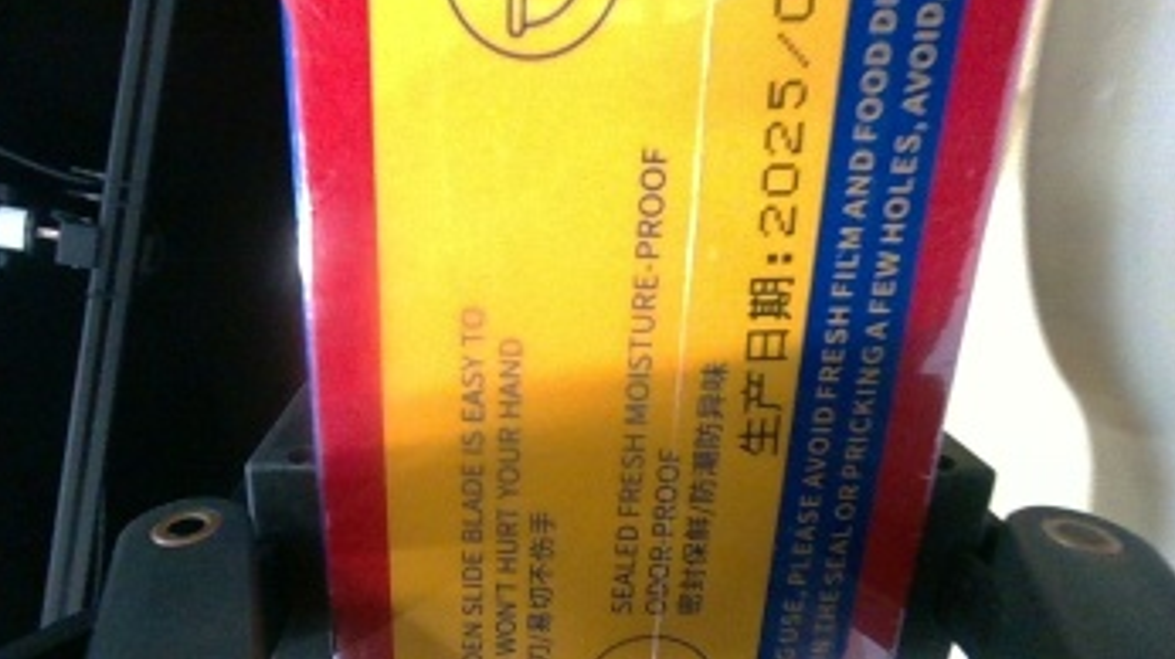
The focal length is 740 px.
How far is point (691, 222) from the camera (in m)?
0.060
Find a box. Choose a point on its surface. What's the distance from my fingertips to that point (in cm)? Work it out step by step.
Where the fingertips would meet: pixel (566, 406), depth ~ 11.2 cm
Box: pixel (623, 348), depth ~ 6.4 cm
Ahead = object depth - fingertip depth = 6.4 - 11.2 = -4.8 cm
Right of the fingertips ~ 0.1 cm
Down from the fingertips ~ -0.8 cm
Distance = sqrt(ahead**2 + right**2 + down**2) = sqrt((-4.8)**2 + 0.1**2 + (-0.8)**2) = 4.9 cm
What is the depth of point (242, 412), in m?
0.925
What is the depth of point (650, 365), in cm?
6.4
